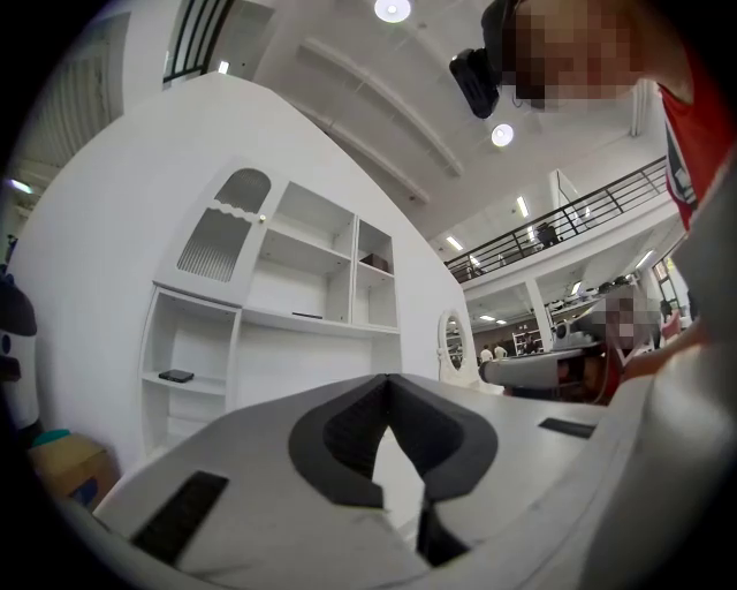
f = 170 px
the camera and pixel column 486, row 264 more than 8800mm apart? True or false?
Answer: false
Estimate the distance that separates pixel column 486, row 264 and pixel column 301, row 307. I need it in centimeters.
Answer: Around 483.5cm.
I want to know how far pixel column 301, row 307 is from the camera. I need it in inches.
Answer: Looks like 31.3in.
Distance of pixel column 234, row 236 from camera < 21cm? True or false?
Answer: false
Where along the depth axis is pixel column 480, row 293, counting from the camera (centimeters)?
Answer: Estimated at 362.1cm.
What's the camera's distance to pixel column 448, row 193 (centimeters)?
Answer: Roughly 442.6cm from the viewpoint.
